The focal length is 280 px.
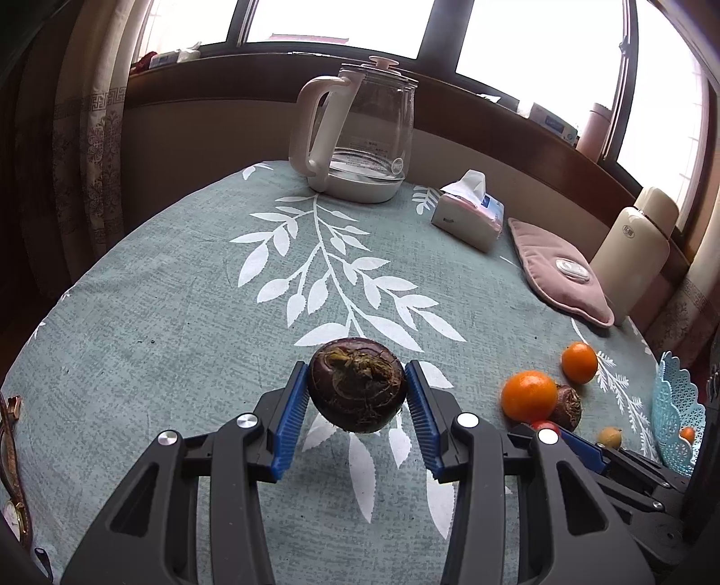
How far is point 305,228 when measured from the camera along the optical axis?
0.262 m

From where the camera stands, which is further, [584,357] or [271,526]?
[584,357]

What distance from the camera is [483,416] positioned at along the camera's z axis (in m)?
0.157

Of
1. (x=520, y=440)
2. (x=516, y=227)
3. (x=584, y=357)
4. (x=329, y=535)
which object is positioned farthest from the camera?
(x=516, y=227)

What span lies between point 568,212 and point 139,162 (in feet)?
3.687

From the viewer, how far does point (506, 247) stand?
379mm

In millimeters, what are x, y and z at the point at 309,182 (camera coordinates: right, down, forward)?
(-67, -160, 360)

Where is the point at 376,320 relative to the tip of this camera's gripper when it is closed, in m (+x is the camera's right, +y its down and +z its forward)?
(0.015, -0.018, 0.071)

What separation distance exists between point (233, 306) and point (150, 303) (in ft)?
0.204

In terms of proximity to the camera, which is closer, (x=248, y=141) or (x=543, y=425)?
(x=543, y=425)

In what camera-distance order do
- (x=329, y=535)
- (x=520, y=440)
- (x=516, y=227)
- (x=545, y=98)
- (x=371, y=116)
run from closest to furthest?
(x=520, y=440)
(x=329, y=535)
(x=371, y=116)
(x=516, y=227)
(x=545, y=98)

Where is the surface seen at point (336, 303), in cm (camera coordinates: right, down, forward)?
(-1.5, 0.5, 20.2)

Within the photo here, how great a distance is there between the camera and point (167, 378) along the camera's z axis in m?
0.122

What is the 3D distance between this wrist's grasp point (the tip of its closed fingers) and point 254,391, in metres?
0.058

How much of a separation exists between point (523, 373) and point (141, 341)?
24.6cm

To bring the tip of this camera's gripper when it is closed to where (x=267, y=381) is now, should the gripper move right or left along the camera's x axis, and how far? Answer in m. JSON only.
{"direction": "left", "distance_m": 0.050}

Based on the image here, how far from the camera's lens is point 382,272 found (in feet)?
0.805

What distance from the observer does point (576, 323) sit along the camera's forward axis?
265 mm

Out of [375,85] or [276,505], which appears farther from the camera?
[375,85]

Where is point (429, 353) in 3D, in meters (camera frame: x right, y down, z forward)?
(0.051, 0.039, 0.188)

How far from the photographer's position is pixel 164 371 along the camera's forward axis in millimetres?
124

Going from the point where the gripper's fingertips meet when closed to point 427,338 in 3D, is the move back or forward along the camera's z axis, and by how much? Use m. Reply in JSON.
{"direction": "forward", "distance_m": 0.068}

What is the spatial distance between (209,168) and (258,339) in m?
0.588

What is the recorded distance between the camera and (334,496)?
0.106 m

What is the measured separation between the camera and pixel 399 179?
0.369m

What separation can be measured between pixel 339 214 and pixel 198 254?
16.7 centimetres

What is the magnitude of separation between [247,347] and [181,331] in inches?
1.77
